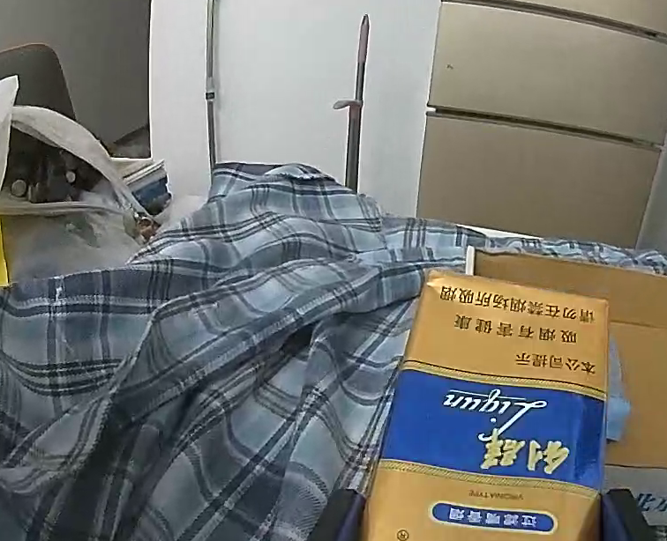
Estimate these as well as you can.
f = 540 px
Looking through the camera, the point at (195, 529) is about 19.7 cm away.
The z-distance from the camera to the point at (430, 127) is 110.5 cm.
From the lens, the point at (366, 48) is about 123.2 cm away.
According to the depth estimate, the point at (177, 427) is 23.1 cm from the camera.
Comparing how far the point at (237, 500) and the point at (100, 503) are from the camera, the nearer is the point at (100, 503).
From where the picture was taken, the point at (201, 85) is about 164.8 cm away.
